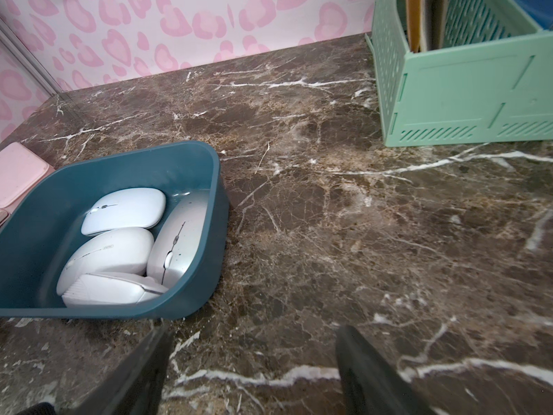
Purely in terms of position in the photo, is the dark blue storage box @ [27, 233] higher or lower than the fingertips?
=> The dark blue storage box @ [27, 233] is higher in the photo.
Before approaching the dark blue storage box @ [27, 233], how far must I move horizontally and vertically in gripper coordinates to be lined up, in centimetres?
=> It's 26.0 cm to the left and 5.7 cm down.
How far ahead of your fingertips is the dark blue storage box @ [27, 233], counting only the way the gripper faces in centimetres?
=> Around 16.4 cm forward.
